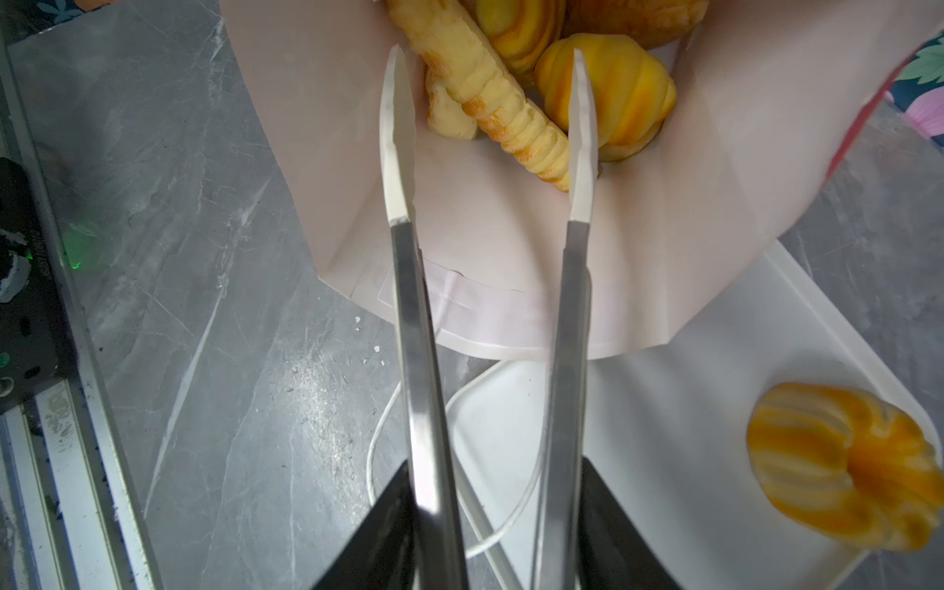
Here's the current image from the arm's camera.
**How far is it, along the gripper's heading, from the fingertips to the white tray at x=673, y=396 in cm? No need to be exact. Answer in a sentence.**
In the pointing direction, the distance still to close between the jaws and the white tray at x=673, y=396 is 12 cm.

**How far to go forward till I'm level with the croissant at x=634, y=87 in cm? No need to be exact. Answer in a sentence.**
Along the gripper's pointing direction, the croissant at x=634, y=87 lies ahead of the fingertips by 13 cm.

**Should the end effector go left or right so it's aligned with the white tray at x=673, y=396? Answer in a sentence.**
To bring the tool in line with the white tray at x=673, y=396, nudge it right.

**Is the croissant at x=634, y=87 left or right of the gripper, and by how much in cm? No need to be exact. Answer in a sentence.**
The TCP must translate sideways to align with the croissant at x=634, y=87, by 7 cm to the right.

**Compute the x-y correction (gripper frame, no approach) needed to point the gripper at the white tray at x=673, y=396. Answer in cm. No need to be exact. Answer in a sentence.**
It's 14 cm to the right and 9 cm down in the gripper's frame.

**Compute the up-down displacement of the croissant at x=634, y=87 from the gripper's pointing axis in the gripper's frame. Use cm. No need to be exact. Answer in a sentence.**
To line the gripper up with the croissant at x=634, y=87 in its own frame, it must move 10 cm up.

